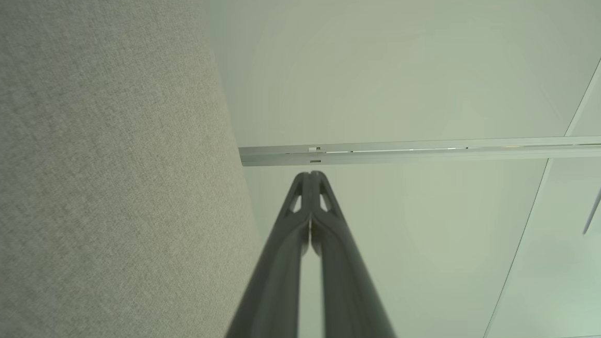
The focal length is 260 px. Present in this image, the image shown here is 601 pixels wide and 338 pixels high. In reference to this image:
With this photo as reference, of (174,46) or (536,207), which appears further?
(536,207)

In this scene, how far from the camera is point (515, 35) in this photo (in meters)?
0.564

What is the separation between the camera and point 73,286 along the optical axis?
0.142 m

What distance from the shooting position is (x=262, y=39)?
62.0 cm

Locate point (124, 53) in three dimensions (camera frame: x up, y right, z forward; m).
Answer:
(0.085, -0.129, 0.181)

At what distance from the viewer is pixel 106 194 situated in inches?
6.50

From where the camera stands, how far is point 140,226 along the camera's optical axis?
0.194 metres

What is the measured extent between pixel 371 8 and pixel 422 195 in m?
0.588

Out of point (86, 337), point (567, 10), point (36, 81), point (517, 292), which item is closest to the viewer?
point (36, 81)

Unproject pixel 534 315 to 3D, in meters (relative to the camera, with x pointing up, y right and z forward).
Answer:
(-0.656, 1.044, 1.069)

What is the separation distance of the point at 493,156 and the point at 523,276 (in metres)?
0.610

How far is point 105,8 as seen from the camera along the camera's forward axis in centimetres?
16.3

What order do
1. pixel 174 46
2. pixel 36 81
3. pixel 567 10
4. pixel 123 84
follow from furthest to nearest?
pixel 567 10, pixel 174 46, pixel 123 84, pixel 36 81

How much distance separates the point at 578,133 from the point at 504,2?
449 mm

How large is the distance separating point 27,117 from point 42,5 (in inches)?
2.39

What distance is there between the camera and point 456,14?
55.4 cm

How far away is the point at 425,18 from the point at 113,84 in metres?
0.642

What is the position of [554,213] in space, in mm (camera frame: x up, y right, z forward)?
(-150, 857, 816)

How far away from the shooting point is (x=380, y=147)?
2.497ft

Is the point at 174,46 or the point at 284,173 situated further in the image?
the point at 284,173

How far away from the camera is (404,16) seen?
22.32 inches

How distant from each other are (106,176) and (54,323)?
87mm

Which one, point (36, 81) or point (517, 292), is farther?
point (517, 292)
